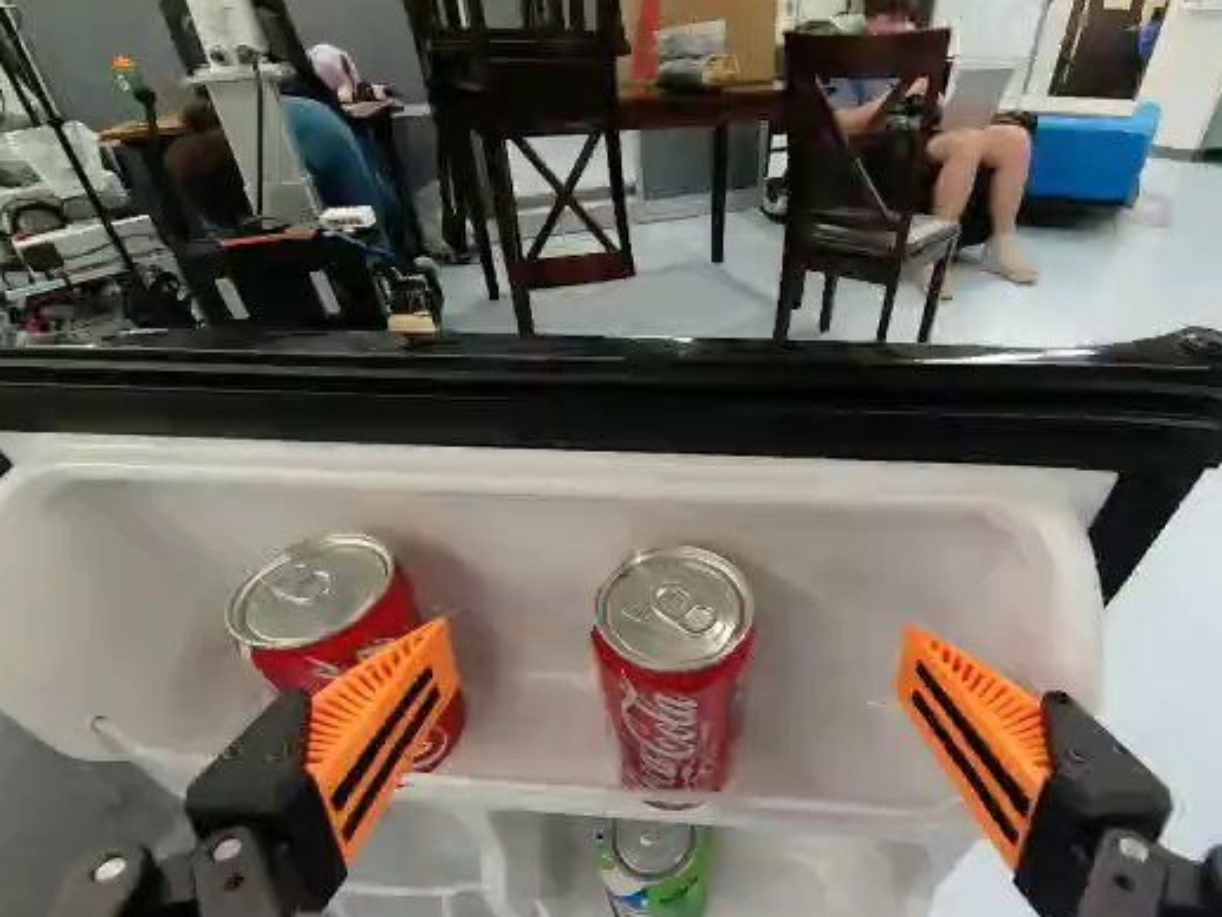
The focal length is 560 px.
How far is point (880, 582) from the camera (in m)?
0.210
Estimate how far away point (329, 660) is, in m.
0.184
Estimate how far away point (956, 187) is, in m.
2.320
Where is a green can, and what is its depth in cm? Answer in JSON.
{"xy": [655, 887], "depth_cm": 28.7}
